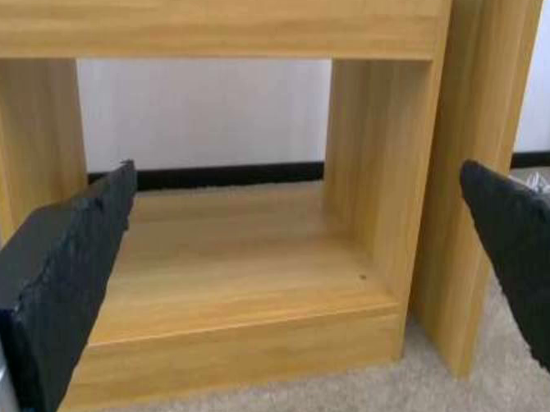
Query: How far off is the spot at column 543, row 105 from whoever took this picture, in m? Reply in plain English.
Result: From the lens, the spot at column 543, row 105 is about 1.409m away.
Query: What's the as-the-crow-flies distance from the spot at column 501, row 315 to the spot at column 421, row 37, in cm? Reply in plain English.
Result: From the spot at column 501, row 315 to the spot at column 421, row 37 it is 51.5cm.
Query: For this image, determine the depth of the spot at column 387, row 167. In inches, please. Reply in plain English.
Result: The spot at column 387, row 167 sits 26.7in from the camera.
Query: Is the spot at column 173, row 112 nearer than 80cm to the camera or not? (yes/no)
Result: No
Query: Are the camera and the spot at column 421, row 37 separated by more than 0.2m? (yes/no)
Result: Yes
